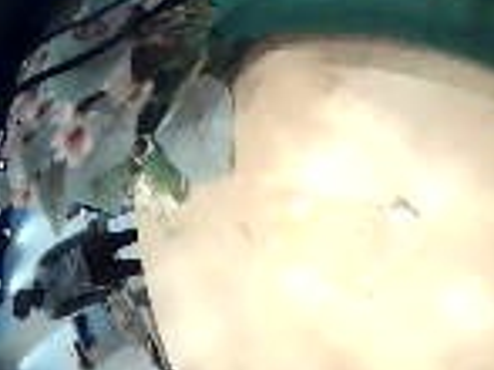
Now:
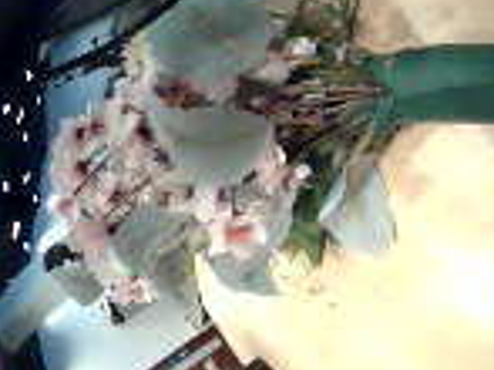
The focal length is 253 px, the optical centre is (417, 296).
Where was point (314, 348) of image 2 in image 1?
out of view
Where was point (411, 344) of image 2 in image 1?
out of view
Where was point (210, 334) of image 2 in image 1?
out of view
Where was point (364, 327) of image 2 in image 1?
out of view
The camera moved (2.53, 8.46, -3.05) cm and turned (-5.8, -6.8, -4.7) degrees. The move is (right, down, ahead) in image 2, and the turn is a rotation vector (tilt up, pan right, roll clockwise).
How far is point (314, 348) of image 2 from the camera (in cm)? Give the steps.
Same point in image 1: out of view, so can't triangulate
Depth by eye ≈ 36.6 cm
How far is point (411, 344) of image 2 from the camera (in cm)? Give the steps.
Same point in image 1: out of view, so can't triangulate
Depth by eye ≈ 24.0 cm
